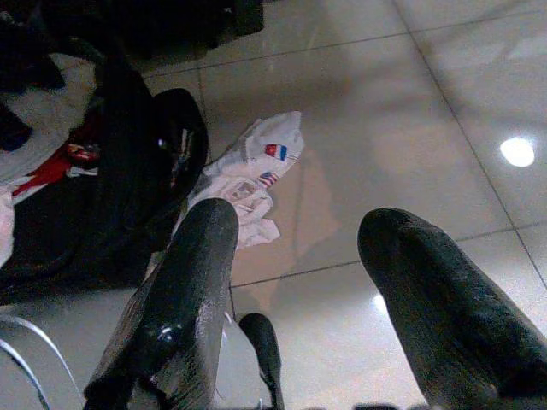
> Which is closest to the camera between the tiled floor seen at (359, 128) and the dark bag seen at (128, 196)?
The dark bag
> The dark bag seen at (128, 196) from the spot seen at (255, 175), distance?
Around 0.261 meters
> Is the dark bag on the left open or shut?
Open
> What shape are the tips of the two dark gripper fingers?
The tips of the gripper fingers are rounded.
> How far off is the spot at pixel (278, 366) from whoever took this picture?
Around 0.581 meters
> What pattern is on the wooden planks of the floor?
The floor is not made of wooden planks; it is covered in shiny, pale tiles.
